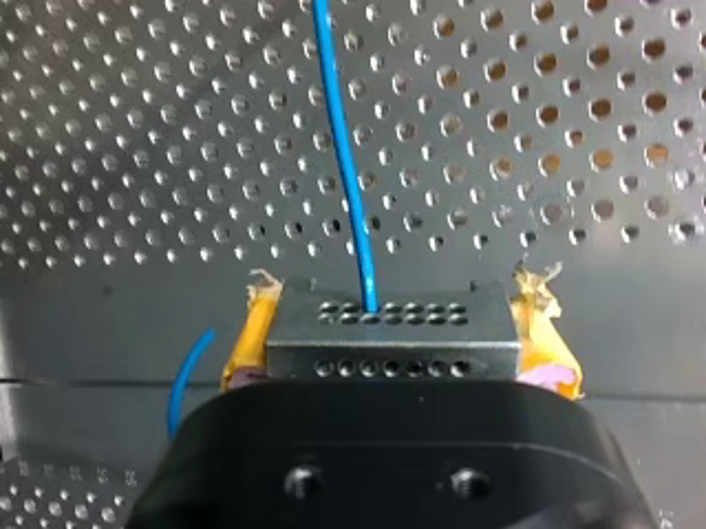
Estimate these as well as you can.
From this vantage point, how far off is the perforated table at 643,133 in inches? 10.2 inches
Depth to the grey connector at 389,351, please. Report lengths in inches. 4.1 inches
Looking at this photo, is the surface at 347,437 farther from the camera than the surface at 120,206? No
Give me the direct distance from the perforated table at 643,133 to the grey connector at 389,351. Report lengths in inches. 8.0 inches
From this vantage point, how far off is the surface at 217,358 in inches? 14.3 inches
